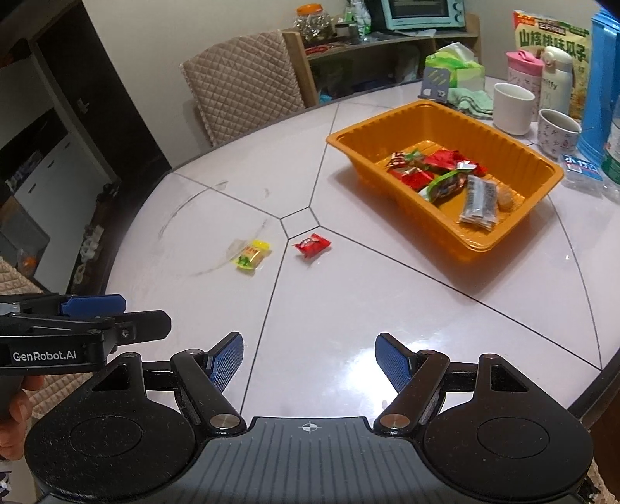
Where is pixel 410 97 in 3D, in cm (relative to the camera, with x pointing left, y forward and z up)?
(-23.8, 57.2, 40.4)

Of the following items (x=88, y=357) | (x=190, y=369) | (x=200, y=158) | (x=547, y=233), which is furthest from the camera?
(x=200, y=158)

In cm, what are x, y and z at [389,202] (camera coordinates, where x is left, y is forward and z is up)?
(-10.8, 37.6, 8.9)

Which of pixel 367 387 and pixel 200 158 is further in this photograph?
pixel 200 158

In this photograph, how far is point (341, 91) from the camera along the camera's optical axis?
4.076 feet

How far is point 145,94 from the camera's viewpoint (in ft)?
3.43

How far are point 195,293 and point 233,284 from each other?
0.192 ft

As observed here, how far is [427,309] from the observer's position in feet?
0.91

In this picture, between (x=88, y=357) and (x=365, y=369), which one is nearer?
(x=88, y=357)

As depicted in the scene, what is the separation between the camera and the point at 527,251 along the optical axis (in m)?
0.28

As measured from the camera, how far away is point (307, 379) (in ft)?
0.87

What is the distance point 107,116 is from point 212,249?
288.8 cm

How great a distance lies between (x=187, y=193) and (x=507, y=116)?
2.082 feet

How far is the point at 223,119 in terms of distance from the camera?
1.07 m

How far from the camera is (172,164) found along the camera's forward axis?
138.3cm

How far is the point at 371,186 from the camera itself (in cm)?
40.3

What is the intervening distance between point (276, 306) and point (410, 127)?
0.36 metres

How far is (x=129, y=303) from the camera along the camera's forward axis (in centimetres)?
39.2

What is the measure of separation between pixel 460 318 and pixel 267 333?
0.662 feet

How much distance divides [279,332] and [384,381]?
121mm

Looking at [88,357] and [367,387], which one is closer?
[88,357]

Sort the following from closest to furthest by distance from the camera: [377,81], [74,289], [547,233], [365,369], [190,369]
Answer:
1. [190,369]
2. [365,369]
3. [547,233]
4. [377,81]
5. [74,289]

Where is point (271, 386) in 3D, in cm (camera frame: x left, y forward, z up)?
(3.8, 26.9, -11.8)
